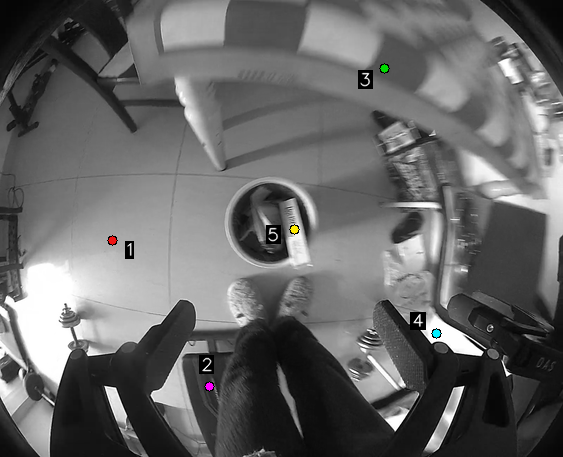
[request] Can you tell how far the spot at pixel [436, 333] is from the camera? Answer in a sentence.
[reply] Seen from the camera, the spot at pixel [436, 333] lies at a depth of 836 millimeters.
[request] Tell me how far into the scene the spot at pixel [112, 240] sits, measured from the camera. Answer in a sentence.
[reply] The camera sees the spot at pixel [112, 240] at a depth of 669 millimeters.
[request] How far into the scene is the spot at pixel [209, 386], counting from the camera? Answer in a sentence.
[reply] The estimated depth of the spot at pixel [209, 386] from the camera is 653 millimeters.
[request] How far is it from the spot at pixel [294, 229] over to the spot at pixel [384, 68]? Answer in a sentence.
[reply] The 3D distance between the spot at pixel [294, 229] and the spot at pixel [384, 68] comes to 420 millimeters.
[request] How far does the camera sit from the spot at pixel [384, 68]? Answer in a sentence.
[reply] The depth at the spot at pixel [384, 68] is 138 millimeters.
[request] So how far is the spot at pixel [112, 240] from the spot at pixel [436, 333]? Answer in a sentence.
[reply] The distance of the spot at pixel [112, 240] from the spot at pixel [436, 333] is about 1547 millimeters.
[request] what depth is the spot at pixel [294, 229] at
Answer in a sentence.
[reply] As far as I can tell, the spot at pixel [294, 229] is 531 millimeters from the camera.
